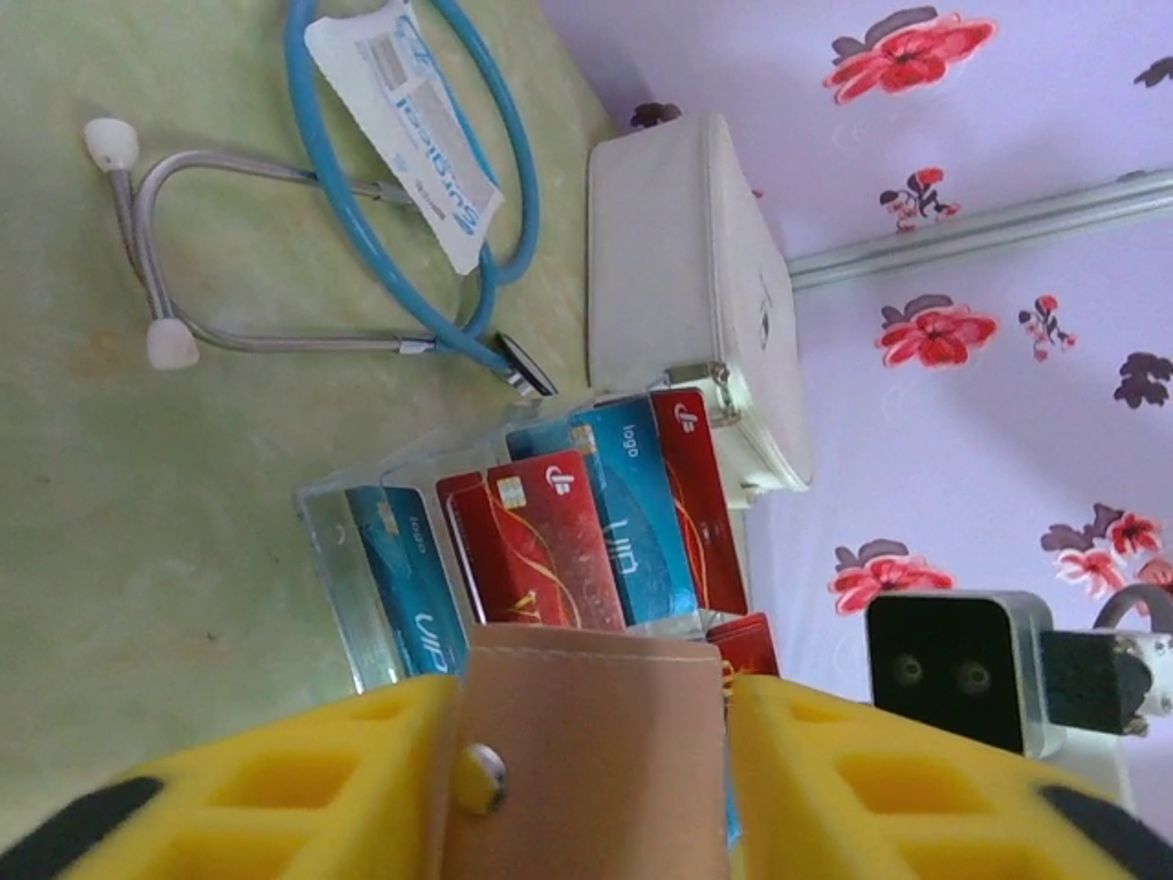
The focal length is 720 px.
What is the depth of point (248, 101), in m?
0.237
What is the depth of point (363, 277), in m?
0.277
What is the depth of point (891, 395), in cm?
78.3
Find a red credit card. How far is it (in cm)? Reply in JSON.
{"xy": [682, 420], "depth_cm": 25.6}
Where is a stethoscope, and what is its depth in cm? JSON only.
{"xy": [112, 142], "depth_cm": 18.4}
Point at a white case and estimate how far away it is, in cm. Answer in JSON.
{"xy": [690, 303], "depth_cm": 43.1}
